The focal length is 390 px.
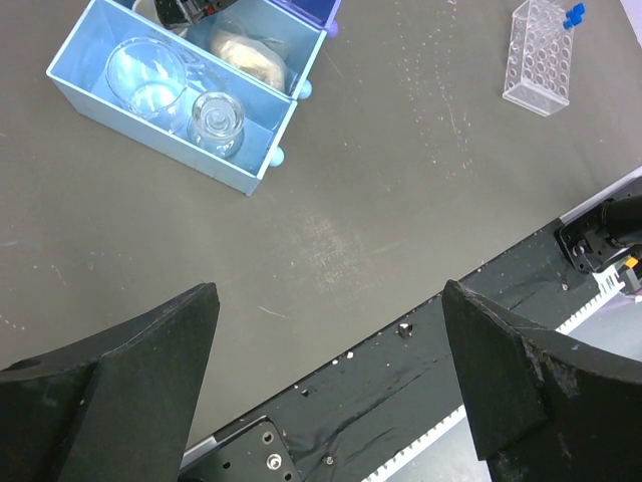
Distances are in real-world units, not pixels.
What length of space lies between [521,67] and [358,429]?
0.472 m

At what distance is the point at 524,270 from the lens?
47.9 cm

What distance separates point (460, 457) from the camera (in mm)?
419

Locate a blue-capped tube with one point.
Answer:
(573, 12)

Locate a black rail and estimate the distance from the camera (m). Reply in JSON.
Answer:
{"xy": [401, 401], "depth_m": 0.403}

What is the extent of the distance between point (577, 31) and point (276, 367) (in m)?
0.635

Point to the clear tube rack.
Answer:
[542, 56]

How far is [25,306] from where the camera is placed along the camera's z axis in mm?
312

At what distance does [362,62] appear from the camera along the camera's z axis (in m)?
0.444

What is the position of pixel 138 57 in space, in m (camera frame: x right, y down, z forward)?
(-0.150, -0.148, 0.312)

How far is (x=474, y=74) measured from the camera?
0.497 meters

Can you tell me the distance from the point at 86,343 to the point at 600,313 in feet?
1.972

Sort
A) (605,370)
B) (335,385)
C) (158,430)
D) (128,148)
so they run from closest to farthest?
(605,370) → (158,430) → (128,148) → (335,385)

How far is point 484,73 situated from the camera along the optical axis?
50.2 cm

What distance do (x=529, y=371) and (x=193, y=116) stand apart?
27.3cm

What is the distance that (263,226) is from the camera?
0.383 metres

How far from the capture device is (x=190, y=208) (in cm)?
36.3

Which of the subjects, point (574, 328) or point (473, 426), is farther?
point (574, 328)

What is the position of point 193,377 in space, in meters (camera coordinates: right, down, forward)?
(-0.042, 0.043, 0.123)

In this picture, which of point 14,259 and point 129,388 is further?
point 14,259
